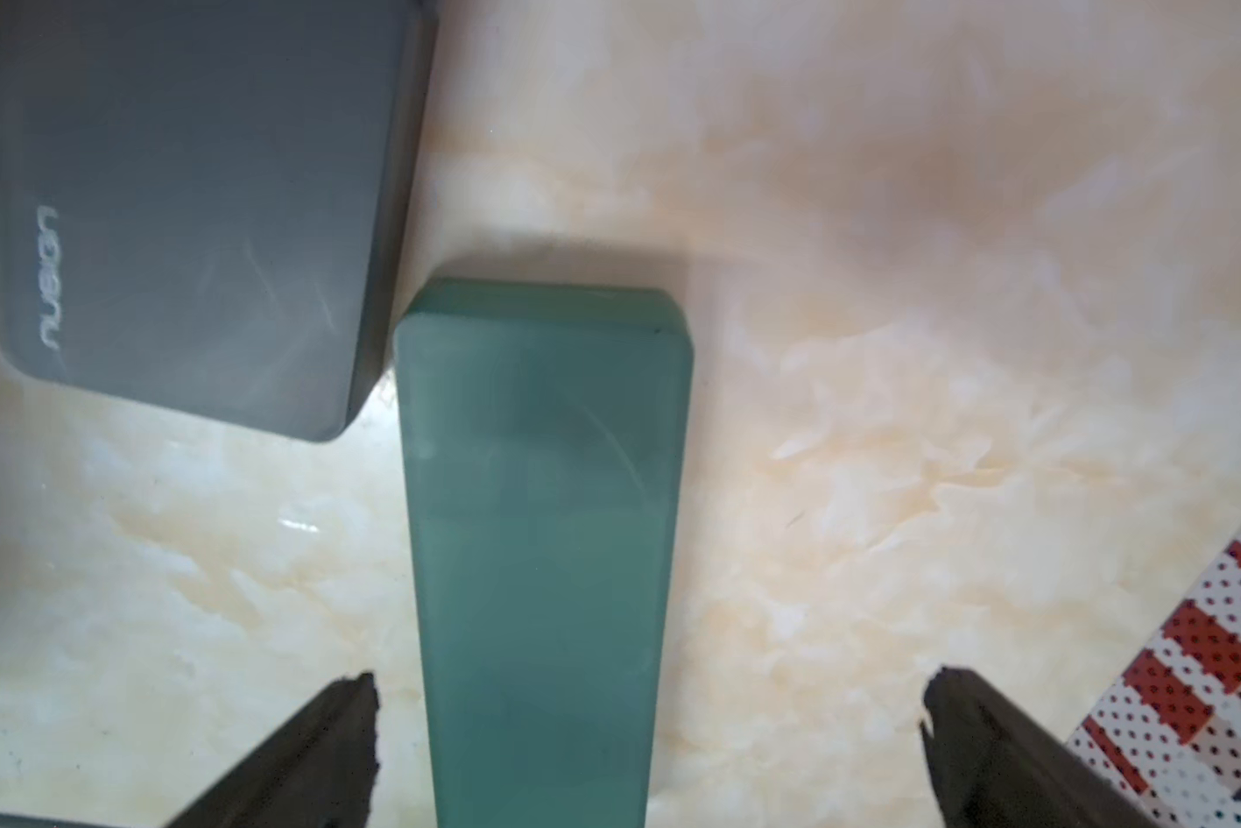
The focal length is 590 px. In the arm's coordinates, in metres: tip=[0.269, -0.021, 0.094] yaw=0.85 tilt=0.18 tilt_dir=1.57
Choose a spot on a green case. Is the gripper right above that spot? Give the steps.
Green case: at (547, 563)
Going straight down, the gripper lands at: (618, 519)
Error right in the picture ~ -0.018 m
Error up in the picture ~ -0.011 m
Picture right, in the arm's axes = (cos(yaw), sin(yaw)) = (cos(0.85), sin(0.85)) = (0.660, 0.751)
Picture up, in the arm's axes = (-sin(yaw), cos(yaw)) = (-0.751, 0.660)
Move = error right * picture right + error up * picture up = -0.018 * (0.660, 0.751) + (-0.011) * (-0.751, 0.660) = (-0.004, -0.021) m
Target = tip + move = (0.269, -0.021) + (-0.004, -0.021) = (0.265, -0.042) m
Distance to move = sqrt((-0.004)**2 + (-0.021)**2) = 0.021 m
Lined up (within 0.02 m)? 0.021 >= 0.02, so no
